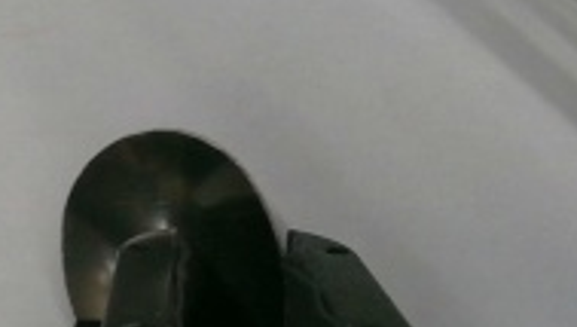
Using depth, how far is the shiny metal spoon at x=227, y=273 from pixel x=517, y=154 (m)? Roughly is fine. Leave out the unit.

0.07

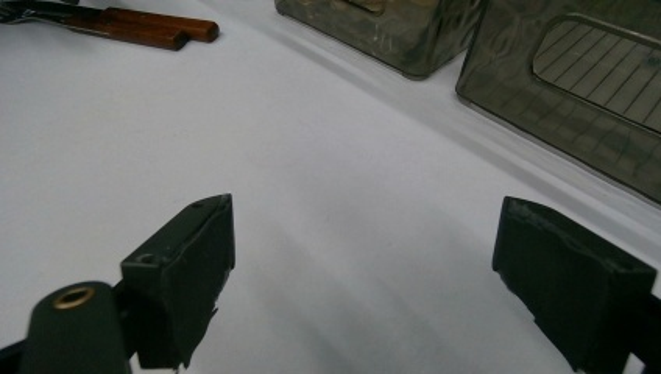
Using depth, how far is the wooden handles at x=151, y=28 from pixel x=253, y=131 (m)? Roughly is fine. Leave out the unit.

0.14

